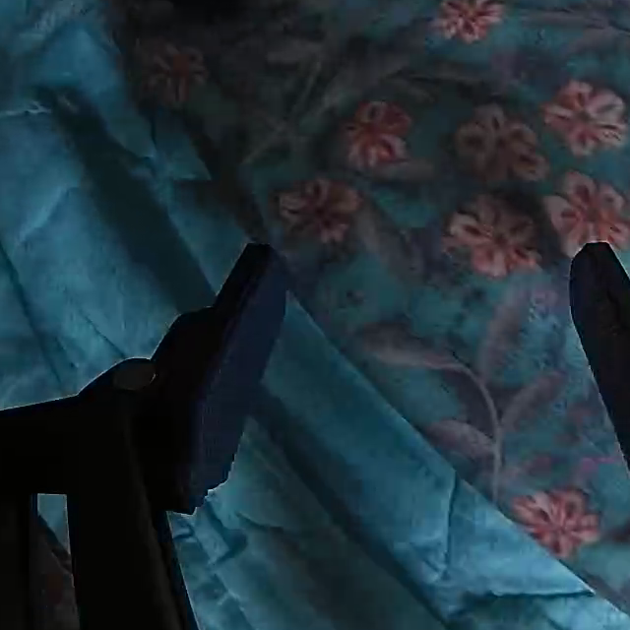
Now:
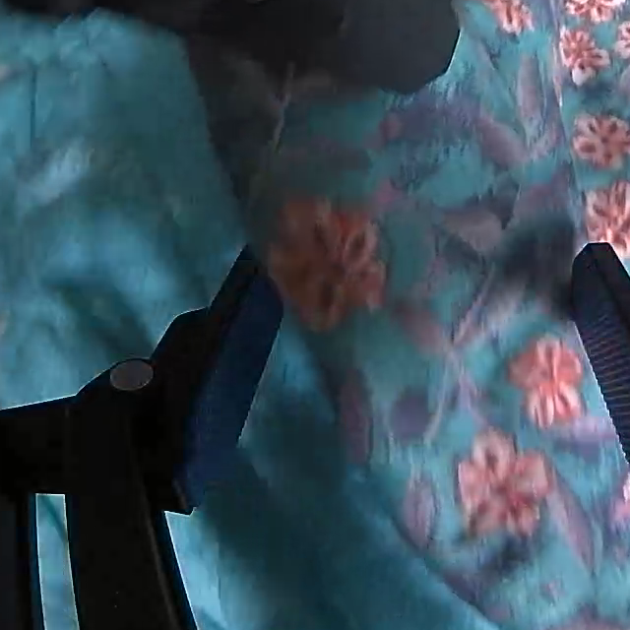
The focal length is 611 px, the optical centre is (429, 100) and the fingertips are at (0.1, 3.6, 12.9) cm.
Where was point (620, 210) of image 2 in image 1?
[471, 6]
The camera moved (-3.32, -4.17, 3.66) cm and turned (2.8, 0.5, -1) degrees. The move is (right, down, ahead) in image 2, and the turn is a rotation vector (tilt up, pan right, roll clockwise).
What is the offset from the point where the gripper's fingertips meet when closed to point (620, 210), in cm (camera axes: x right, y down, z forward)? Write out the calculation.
Same point in image 1: (471, 6)
Lens distortion: small
Without the rotation = (471, 6) rotated by (-2.8, -0.5, 1) degrees = (467, 37)
Parallax in y = 37 - 210 = -173 px
Pixels from centre = 37 - 100 = -63 px
Depth = (focal length × move down - pixels from centre × move ahead) / parallax = (611 × (-4.17) - (-63) × 3.66) / (-173) = (-2547.87 - (-230.58)) / (-173) = -2317.29 / (-173) = 13.4 cm
Right of the camera ≈ 4.4 cm
Down from the camera ≈ 2.5 cm
From the fingertips = (right, down, depth) - fingertips = (4.4, 2.5, 13.4) - (0.1, 3.6, 12.9) = (4.3, -1.1, 0.5) cm
Would closing now pinch that exact spot? maybe
